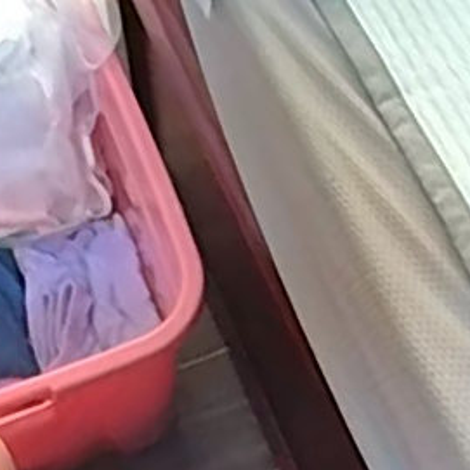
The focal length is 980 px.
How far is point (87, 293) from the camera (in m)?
0.967
